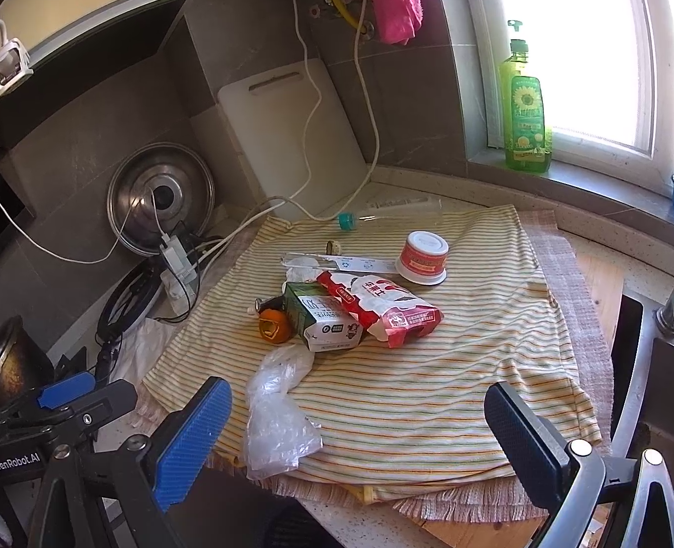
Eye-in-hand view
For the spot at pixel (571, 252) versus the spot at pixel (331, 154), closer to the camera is the spot at pixel (571, 252).
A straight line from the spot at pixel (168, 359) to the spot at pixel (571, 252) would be 662 mm long.
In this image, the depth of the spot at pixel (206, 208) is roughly 774 mm.
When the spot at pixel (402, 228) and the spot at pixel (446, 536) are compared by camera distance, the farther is the spot at pixel (402, 228).
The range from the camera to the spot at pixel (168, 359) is 442 mm.
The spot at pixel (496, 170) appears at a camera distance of 498 mm.
